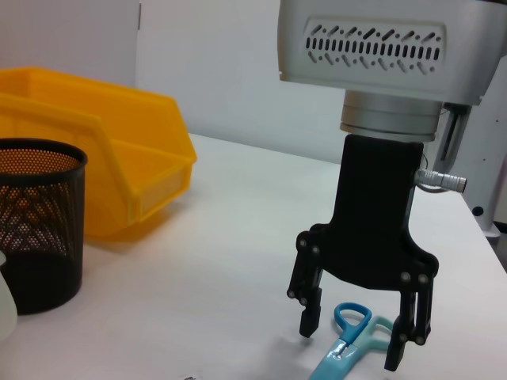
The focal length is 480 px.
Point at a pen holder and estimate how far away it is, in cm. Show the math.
Position in the image: (35, 238)
Edge pixels: (43, 139), (43, 311)
Size in the image = 311 − 139 = 172 px
Actual size ≈ 12.8 cm
Distance from the camera = focal length × actual size ÷ size in the image = 480 × 12.8 ÷ 172 = 35.7 cm
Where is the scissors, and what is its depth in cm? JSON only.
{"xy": [349, 348], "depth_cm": 35.6}
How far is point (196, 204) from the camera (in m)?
0.575
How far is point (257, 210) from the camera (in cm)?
58.5
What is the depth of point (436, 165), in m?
2.045
